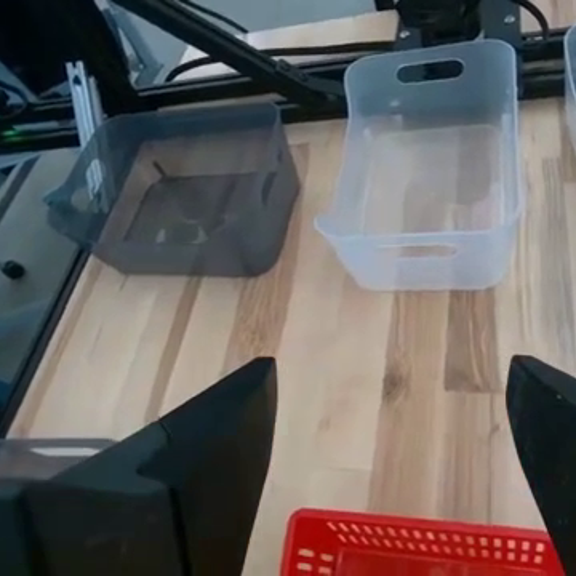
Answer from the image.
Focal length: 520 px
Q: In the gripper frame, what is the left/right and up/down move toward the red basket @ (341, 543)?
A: left 12 millimeters / down 196 millimeters
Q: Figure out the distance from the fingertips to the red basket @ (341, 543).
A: approximately 243 millimeters
